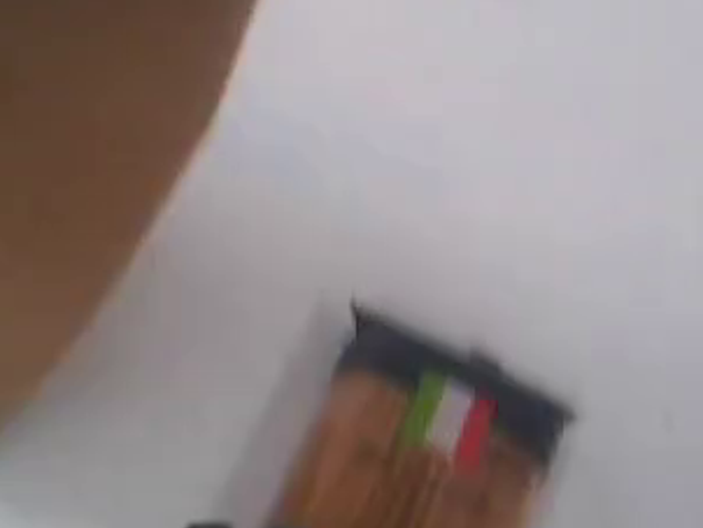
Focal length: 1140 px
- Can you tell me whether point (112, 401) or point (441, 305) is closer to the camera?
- Point (112, 401) is closest.
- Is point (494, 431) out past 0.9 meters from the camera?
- no
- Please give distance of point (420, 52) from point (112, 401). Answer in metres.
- Estimated: 0.244 meters.
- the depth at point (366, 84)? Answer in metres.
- Point (366, 84) sits about 0.536 meters away.
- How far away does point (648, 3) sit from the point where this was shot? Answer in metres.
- Depth: 0.623 meters.
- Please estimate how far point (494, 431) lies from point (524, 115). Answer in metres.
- About 0.191 meters, straight-line.
